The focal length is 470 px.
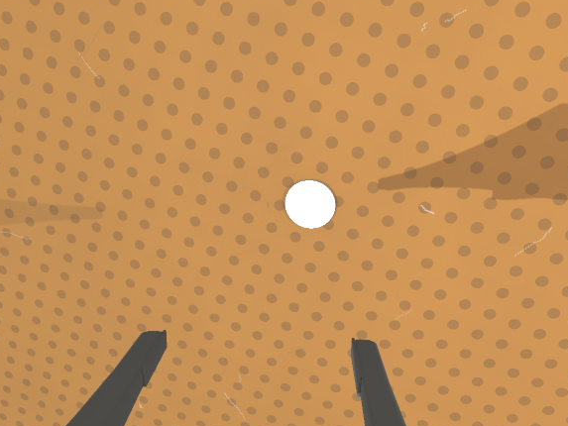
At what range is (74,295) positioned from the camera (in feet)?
0.914

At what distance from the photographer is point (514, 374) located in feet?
0.792

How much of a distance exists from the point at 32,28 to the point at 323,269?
0.185 m

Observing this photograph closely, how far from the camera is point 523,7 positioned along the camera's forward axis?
18.6cm

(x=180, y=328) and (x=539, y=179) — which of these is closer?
(x=539, y=179)

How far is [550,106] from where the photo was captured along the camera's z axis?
0.196 m

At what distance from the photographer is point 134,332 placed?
0.279 metres

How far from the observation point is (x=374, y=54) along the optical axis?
7.98 inches

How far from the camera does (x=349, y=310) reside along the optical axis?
0.811 ft

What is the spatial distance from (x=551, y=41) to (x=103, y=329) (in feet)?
0.897

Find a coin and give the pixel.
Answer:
(310, 203)

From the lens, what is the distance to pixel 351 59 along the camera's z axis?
20.5 centimetres

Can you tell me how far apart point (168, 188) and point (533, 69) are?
0.177 metres

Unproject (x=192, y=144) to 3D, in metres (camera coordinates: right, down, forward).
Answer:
(-0.045, -0.034, 0.233)

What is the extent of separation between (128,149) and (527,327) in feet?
0.716

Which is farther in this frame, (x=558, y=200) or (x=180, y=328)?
(x=180, y=328)

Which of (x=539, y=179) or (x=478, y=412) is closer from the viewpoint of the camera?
(x=539, y=179)

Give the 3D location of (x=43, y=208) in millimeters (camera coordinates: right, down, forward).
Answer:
(-133, -2, 262)
